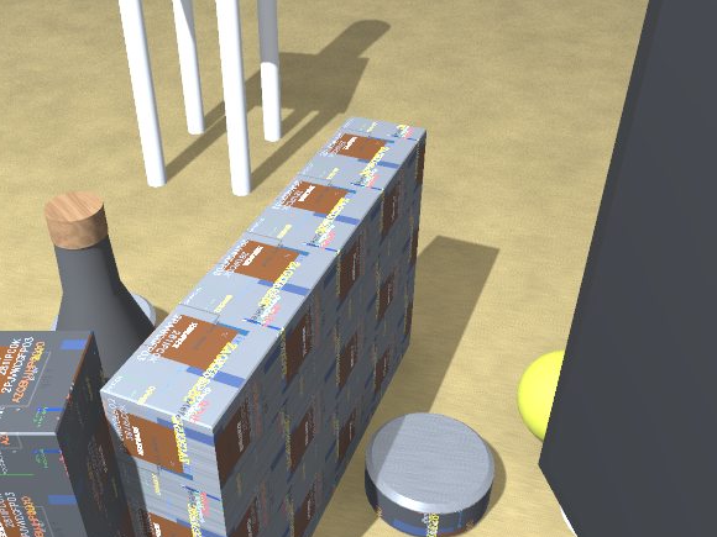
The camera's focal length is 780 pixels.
Q: depth of the can near column 428, row 475
(in centimetres) Digits only.
A: 51.1
Q: Estimate depth: the box near column 272, row 367. (in centimetres) Digits only.
A: 37.1
Q: What's the length of the vector from the can near column 428, row 475 to the box near column 272, row 367? (in centimetres) Digits only.
A: 18.6
Q: What's the depth of pixel column 109, row 62 in this frame? (in centimetres) Digits only.
A: 115.9
